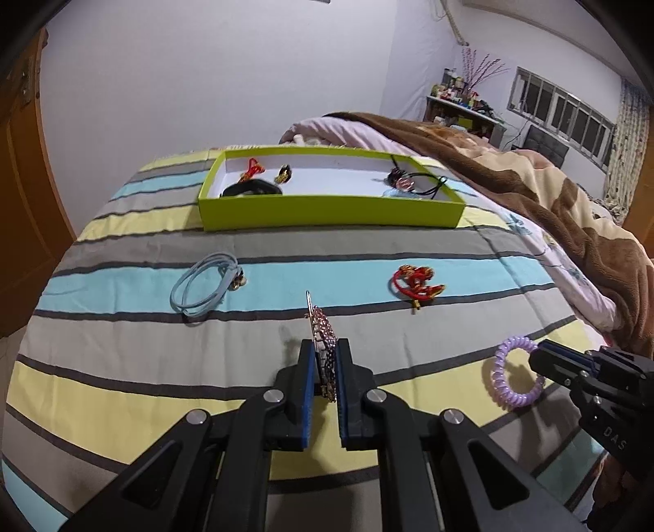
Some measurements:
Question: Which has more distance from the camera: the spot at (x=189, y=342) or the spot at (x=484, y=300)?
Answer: The spot at (x=484, y=300)

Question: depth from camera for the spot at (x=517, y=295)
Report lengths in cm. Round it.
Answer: 20 centimetres

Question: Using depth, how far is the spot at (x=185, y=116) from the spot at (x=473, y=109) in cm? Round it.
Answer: 235 centimetres

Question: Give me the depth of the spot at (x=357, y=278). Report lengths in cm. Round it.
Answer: 19 centimetres

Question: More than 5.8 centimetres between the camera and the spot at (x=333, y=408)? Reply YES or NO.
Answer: YES

